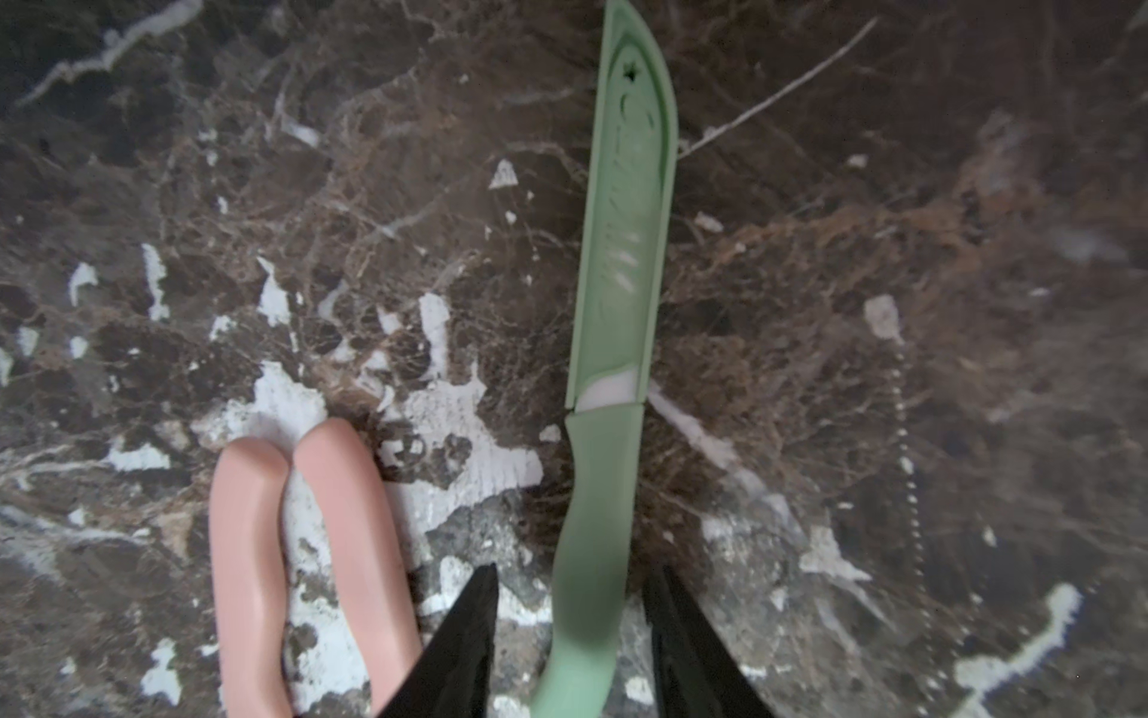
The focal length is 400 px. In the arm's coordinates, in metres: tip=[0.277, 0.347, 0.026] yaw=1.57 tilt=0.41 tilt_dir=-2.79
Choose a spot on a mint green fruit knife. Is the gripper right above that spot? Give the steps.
Mint green fruit knife: at (635, 113)
Where the gripper would land: (574, 577)
Error right in the image ≈ 0.013 m
Error up in the image ≈ 0.102 m
Image right, in the arm's axes = (cos(yaw), sin(yaw)) = (cos(1.57), sin(1.57)) = (0.001, 1.000)
Image up, in the arm's axes = (-sin(yaw), cos(yaw)) = (-1.000, 0.001)
Move = error right * image right + error up * image up = 0.013 * (0.001, 1.000) + 0.102 * (-1.000, 0.001) = (-0.102, 0.013) m
Goal = tip + move = (0.277, 0.347) + (-0.102, 0.013) = (0.175, 0.360) m
Distance to move = sqrt((-0.102)^2 + 0.013^2) = 0.103 m
Lined up (within 0.02 m)? 0.103 >= 0.02, so no
